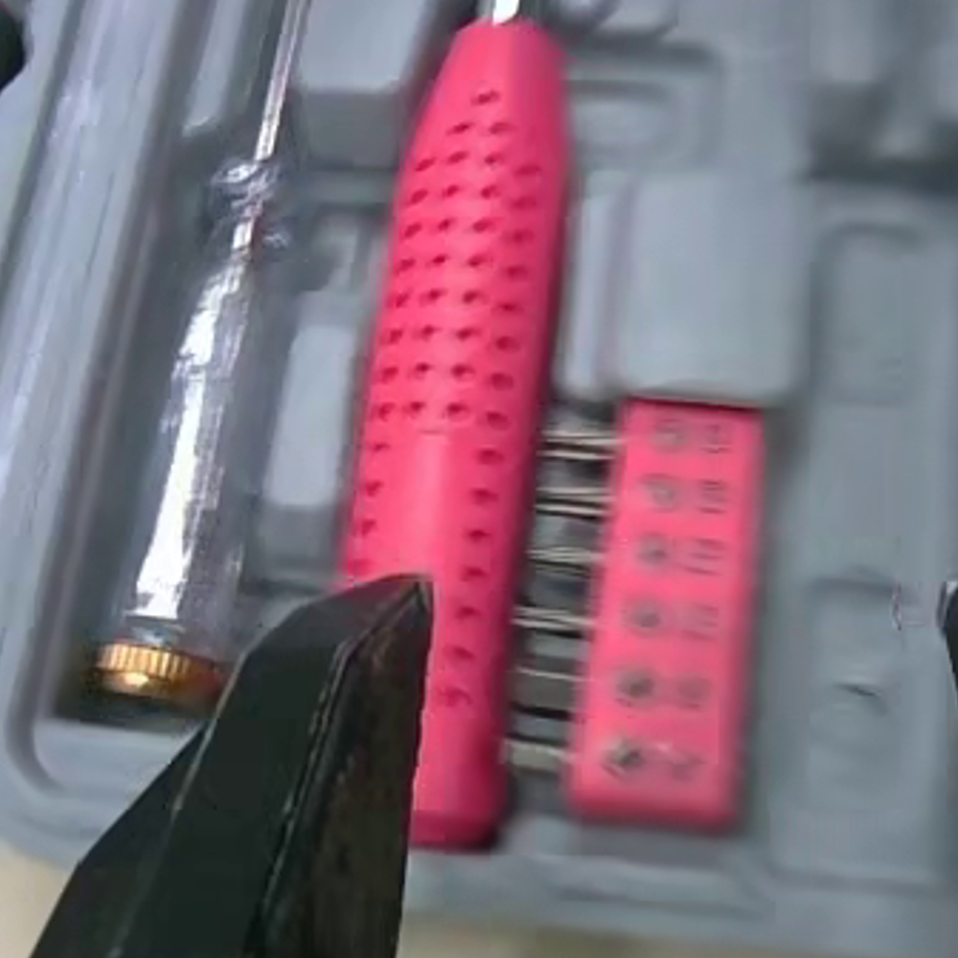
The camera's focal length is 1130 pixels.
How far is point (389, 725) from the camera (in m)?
0.091
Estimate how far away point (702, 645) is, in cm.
12.1
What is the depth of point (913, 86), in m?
0.138
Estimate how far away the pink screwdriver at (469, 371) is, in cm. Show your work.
True span ≈ 2.0 cm
Opposite edges: (371, 361), (547, 379)
Span in the image = √((547 − 371)² + (379 − 361)²) = 177 px
Distance = focal length × true span / span in the image = 1130 × 2.0 / 177 = 12.8 cm
